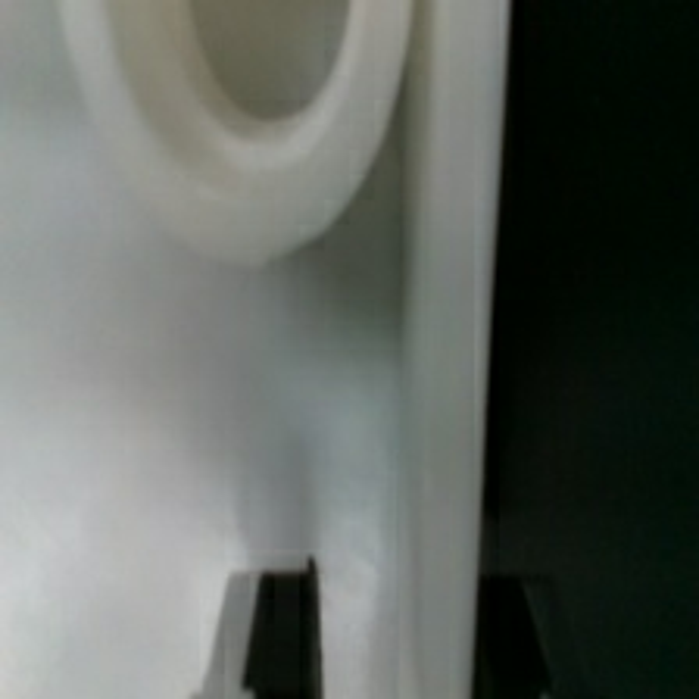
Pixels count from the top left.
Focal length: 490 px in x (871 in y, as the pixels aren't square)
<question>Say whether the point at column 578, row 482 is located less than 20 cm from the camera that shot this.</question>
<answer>yes</answer>
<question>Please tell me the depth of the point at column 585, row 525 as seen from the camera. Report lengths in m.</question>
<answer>0.116 m</answer>
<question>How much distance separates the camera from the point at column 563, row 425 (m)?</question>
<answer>0.113 m</answer>
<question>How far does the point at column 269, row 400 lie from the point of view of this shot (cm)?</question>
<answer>8.5 cm</answer>
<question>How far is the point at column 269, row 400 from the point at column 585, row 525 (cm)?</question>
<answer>7.8 cm</answer>
